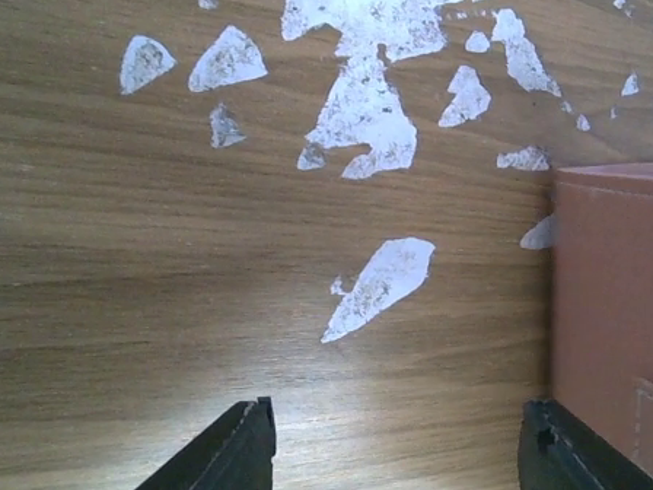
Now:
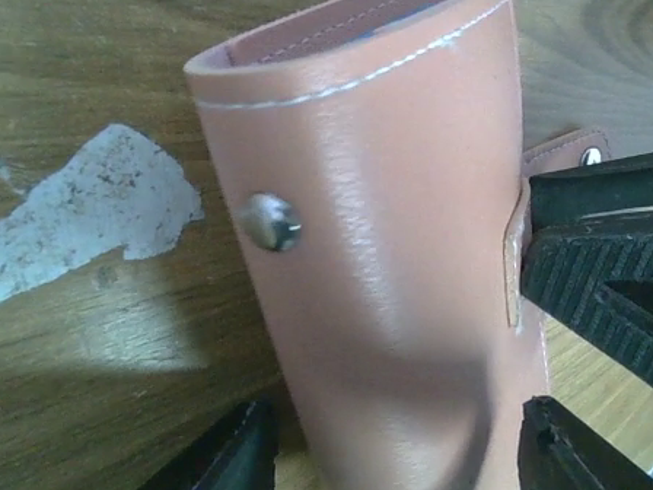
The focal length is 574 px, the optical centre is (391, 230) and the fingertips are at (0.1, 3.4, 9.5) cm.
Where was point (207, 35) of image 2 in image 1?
[618, 157]
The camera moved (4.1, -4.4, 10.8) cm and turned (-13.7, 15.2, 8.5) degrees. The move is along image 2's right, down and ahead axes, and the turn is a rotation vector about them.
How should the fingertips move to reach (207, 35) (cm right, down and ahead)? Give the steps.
Same point in image 1: (618, 157)
Lens distortion: small
With the camera's turn undone = (618, 157) rotated by (13.7, -15.2, -8.5) degrees = (441, -3)
Disparity in x = 441 - 207 = 234 px
Pixels from centre = 441 - 391 = 50 px
Depth = (focal length * move right - pixels from centre * move ahead) / disparity = (574 * 4.1 - 50 * 10.8) / 234 = (2353.4 - 540) / 234 = 1813.4 / 234 = 7.7 cm
Right of the camera = (x - centre x) * depth / focal length = (207 - 391) * 7.7 / 574 = -2.5 cm
Down from the camera = (y - centre y) * depth / focal length = (35 - 230) * 7.7 / 574 = -2.6 cm
From the fingertips = (right, down, depth) - fingertips = (-2.5, -2.6, 7.7) - (0.1, 3.4, 9.5) = (-2.6, -6.0, -1.8) cm
If I closed now, would that point be between the fingertips? no
